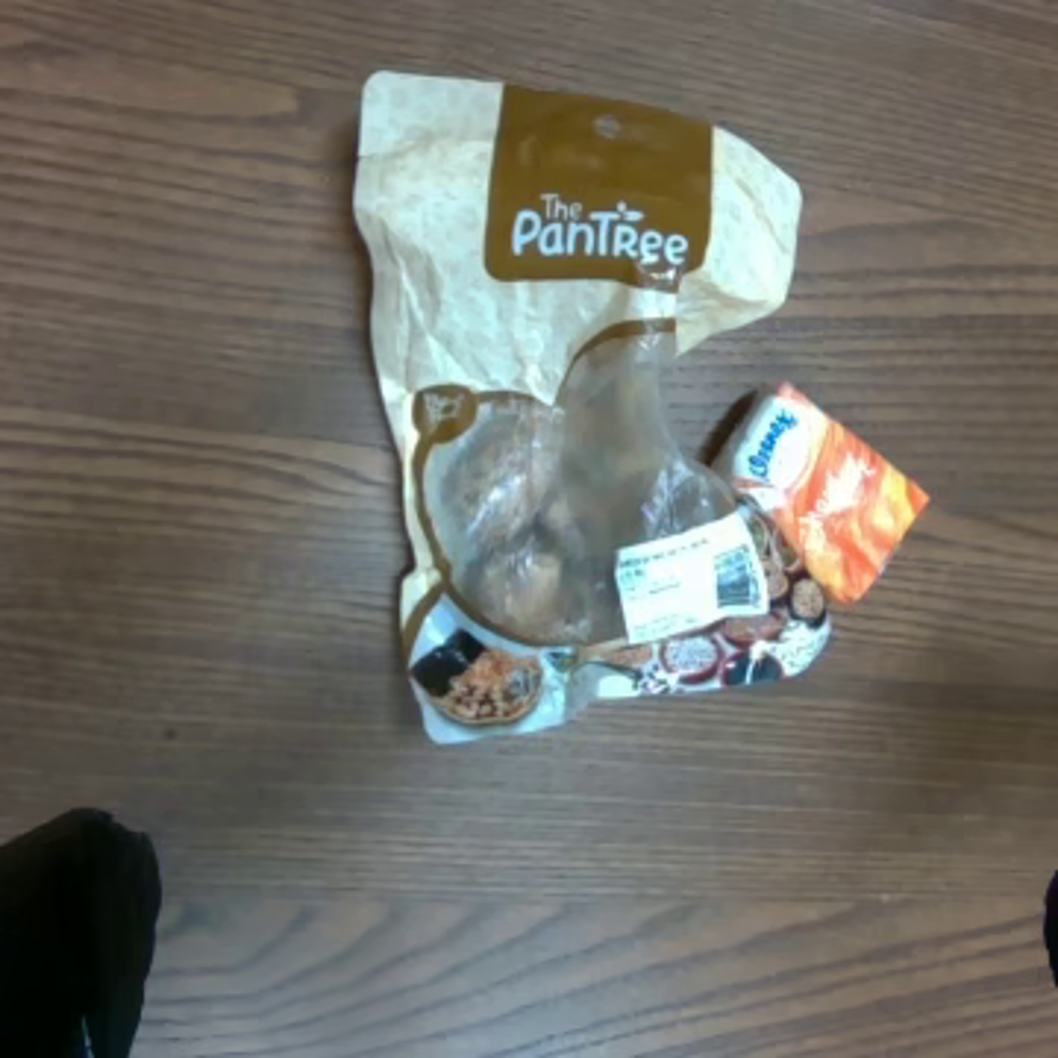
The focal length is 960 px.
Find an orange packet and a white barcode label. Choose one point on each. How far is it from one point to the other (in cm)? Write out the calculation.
Orange packet: at (839, 501), depth ~ 35.0 cm
White barcode label: at (689, 577), depth ~ 30.8 cm
Offset in the image plane ~ 6.5 cm
Depth offset = 35.0 - 30.8 = 4.2 cm
Straight-line distance = sqrt(offset in the image plane**2 + depth offset**2) = sqrt(6.5**2 + 4.2**2) = 7.7 cm
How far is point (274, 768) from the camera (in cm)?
32.8
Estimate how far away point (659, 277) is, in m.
0.287
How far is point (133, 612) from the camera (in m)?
0.317
